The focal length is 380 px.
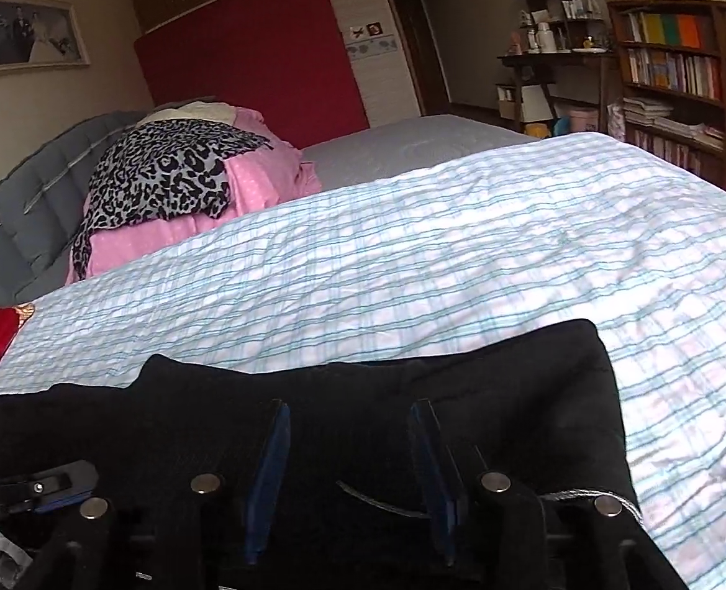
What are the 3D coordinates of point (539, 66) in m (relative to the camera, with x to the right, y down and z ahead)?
(1.618, -2.085, 2.749)

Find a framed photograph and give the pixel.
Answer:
(28, 33)

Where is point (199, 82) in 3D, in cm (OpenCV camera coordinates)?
(-151.8, -204.0, 297.6)

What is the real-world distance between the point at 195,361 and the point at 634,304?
43.3cm

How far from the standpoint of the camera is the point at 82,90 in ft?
6.088

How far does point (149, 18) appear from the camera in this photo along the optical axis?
105.09 inches

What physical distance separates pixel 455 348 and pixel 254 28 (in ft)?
12.047

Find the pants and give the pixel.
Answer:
(413, 381)

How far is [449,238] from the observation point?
456 millimetres

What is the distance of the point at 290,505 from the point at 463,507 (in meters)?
0.140

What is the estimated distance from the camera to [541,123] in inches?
114.94

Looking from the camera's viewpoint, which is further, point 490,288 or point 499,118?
point 499,118

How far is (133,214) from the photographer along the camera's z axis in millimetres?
961

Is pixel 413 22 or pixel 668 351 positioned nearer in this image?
pixel 668 351

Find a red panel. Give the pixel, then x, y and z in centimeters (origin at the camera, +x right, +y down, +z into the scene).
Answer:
(252, 52), at (-98.1, -224.3, 289.3)

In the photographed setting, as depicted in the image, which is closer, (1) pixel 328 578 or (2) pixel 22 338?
(1) pixel 328 578

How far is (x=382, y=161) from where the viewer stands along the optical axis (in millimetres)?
1667

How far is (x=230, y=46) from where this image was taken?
2841mm

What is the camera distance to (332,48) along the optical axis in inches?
116.96

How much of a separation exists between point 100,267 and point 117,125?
157.7cm

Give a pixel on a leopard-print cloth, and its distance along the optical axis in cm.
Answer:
(165, 170), 95.2 cm
